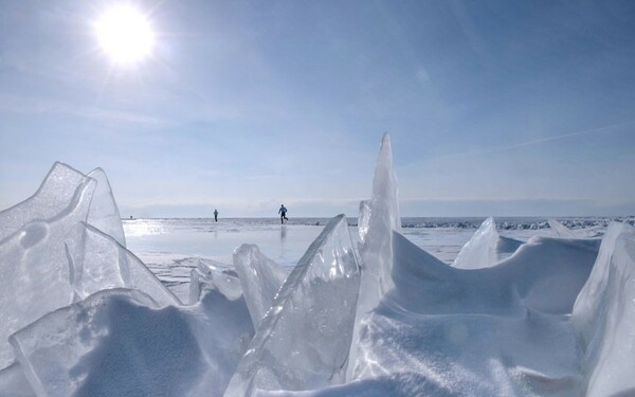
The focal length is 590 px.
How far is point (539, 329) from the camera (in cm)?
153.6
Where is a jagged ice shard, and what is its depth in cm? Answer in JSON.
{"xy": [379, 230], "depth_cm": 173.1}
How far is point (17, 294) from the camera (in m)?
1.727
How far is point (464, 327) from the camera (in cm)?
144.5
